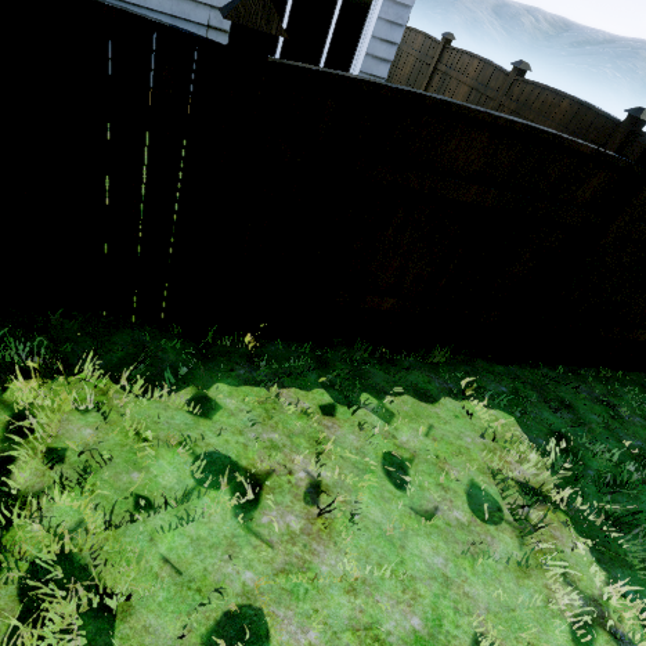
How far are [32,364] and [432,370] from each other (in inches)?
129

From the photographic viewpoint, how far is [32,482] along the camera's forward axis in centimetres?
221

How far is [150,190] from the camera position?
2.73 m

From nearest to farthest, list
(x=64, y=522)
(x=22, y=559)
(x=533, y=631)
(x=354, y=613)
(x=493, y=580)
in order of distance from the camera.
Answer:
(x=22, y=559) < (x=64, y=522) < (x=354, y=613) < (x=533, y=631) < (x=493, y=580)

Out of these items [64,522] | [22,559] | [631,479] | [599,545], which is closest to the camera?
[22,559]

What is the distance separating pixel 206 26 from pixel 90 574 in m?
7.30

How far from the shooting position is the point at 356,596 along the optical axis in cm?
237

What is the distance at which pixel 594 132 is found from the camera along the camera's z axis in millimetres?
7624

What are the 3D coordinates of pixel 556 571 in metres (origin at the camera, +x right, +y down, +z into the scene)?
(1.46, 1.59, 2.90)

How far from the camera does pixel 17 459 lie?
7.44 ft

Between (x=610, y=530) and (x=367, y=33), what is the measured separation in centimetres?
734

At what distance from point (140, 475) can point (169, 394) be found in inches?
26.2

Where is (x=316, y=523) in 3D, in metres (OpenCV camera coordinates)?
(-0.05, 1.22, 2.62)

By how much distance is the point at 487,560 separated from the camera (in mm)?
2845

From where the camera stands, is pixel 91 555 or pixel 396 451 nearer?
pixel 91 555

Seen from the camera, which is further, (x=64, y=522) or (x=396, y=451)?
(x=396, y=451)

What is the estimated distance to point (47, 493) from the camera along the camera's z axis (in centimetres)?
219

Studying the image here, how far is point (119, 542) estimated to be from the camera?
2.10 metres

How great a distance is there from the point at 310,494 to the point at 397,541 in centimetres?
60

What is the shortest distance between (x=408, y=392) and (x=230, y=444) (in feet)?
5.62

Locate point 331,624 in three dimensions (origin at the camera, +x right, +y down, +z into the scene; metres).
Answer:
(0.03, 1.56, 2.21)

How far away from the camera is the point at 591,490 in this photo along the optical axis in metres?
3.70

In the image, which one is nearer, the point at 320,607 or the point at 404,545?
the point at 320,607
